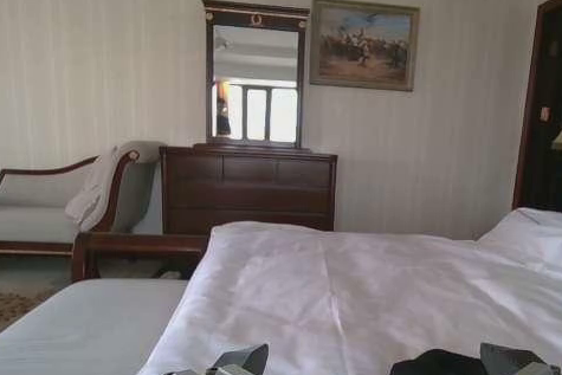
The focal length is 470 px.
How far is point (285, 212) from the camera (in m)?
3.182
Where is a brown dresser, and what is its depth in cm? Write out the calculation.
Position in the image: (214, 183)
Opposite edges: (163, 189), (334, 189)
Span in the image = 334 - 163 = 171 px
True span ~ 112.1 cm
Distance = focal length * true span / span in the image = 470 * 112.1 / 171 = 308.1 cm
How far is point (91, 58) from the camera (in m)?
3.238
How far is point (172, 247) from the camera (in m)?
1.641
